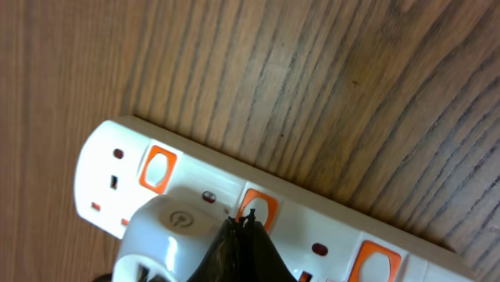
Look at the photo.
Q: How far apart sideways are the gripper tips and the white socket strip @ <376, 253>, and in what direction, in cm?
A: 5.4 centimeters right
